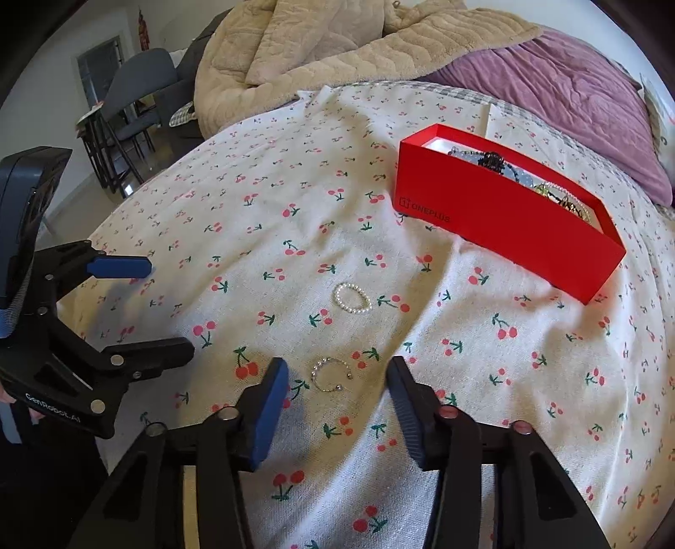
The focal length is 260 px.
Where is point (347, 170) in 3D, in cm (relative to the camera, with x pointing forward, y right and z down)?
(22.3, 0.9, -11.9)

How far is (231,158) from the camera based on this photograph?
0.32m

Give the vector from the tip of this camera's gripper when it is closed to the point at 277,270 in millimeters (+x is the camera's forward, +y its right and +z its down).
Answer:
(31, -40, -53)

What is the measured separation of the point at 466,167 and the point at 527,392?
0.450 feet

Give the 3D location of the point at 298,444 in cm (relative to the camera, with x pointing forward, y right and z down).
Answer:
(10.1, -1.8, 6.6)

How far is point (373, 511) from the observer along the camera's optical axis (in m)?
0.08

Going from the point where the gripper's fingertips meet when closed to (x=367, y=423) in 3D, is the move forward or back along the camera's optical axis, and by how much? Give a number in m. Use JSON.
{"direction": "back", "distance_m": 0.026}

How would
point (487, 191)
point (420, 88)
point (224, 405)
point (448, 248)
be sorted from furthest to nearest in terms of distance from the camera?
1. point (420, 88)
2. point (448, 248)
3. point (487, 191)
4. point (224, 405)

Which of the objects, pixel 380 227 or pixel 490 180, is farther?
pixel 380 227

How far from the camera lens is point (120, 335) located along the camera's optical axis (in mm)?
139

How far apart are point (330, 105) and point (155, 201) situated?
33.8 cm

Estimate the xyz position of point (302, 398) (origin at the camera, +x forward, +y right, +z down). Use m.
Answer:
(0.116, -0.017, 0.048)

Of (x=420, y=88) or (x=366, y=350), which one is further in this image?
(x=420, y=88)

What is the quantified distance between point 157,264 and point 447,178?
0.23 metres

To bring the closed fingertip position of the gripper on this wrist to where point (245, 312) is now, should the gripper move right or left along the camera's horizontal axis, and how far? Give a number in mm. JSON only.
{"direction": "left", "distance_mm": 55}

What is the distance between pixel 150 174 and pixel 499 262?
2.29 metres

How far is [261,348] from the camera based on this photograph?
131 millimetres

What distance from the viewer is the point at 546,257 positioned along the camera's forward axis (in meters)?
0.14

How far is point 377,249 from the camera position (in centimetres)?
16.8

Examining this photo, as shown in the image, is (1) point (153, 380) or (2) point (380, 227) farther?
(2) point (380, 227)

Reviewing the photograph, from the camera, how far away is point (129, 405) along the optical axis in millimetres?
109

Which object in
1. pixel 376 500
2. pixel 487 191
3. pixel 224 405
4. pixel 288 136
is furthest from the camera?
pixel 288 136

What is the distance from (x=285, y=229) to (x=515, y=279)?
0.545 feet

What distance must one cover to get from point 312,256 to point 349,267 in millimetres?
25

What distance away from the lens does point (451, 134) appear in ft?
0.63

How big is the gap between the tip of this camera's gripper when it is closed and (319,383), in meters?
0.01

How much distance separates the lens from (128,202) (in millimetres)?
300
